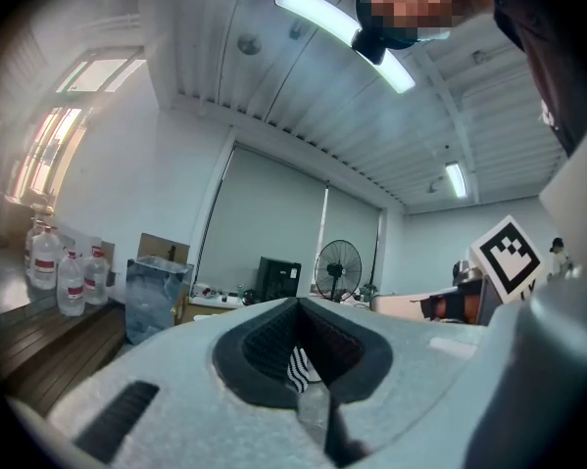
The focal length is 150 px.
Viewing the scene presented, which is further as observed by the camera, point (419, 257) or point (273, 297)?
point (419, 257)

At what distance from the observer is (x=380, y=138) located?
5.872ft

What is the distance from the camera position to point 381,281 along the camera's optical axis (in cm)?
310.0

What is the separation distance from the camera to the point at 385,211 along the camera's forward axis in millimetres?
3432

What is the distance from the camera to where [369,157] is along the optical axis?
7.428 feet

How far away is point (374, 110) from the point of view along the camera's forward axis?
53.18 inches

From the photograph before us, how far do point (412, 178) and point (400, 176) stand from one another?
279mm

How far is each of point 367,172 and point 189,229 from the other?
3272 millimetres

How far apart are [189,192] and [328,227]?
227.4 cm

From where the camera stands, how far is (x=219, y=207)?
1.894 metres

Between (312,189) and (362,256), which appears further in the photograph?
(362,256)

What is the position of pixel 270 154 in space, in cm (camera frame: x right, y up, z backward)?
(-37.9, 132.3, -223.4)

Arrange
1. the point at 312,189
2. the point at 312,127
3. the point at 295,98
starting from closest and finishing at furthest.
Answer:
the point at 295,98, the point at 312,127, the point at 312,189

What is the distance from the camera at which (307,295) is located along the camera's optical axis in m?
2.451

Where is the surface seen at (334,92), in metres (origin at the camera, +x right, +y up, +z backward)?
(0.473, 1.653, -1.261)

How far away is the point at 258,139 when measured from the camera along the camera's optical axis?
1.970 m

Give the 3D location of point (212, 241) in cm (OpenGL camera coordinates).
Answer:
(-108.1, -10.0, -184.1)

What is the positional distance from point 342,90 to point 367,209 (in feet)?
8.772

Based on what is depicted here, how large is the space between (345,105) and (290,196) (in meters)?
1.550

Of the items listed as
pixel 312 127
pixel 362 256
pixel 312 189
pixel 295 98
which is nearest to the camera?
pixel 295 98

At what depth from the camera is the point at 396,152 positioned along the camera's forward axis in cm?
195.0

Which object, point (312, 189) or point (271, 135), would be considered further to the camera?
point (312, 189)

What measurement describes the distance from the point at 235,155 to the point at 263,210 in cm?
96.1
